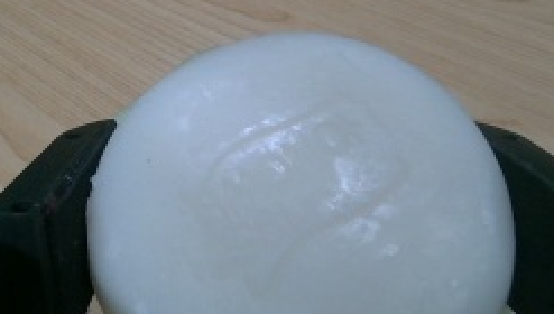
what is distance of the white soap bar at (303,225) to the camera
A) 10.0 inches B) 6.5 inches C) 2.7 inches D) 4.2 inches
C)
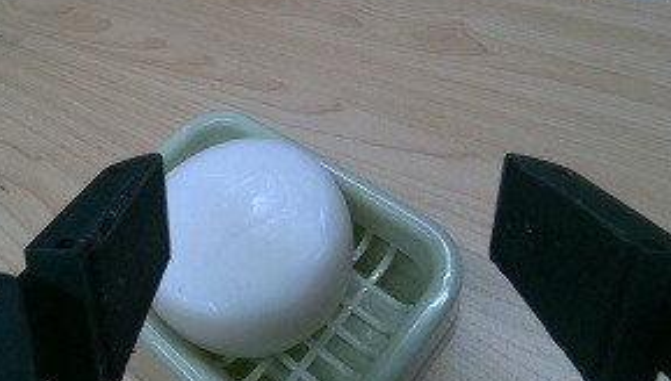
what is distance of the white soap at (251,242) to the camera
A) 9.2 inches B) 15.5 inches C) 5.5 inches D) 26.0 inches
C)
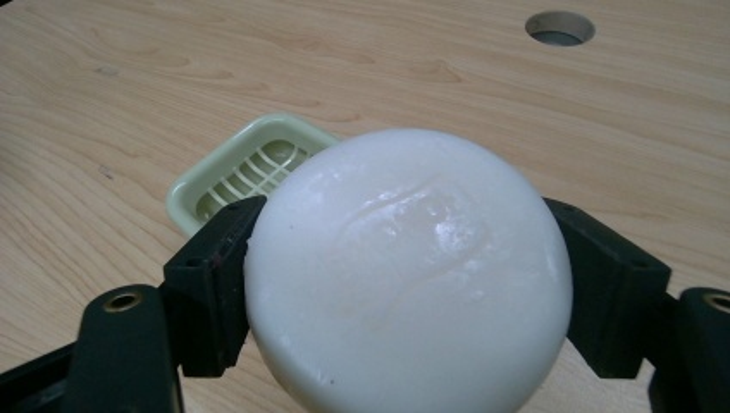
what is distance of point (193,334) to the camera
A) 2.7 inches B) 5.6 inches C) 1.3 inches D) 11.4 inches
A)
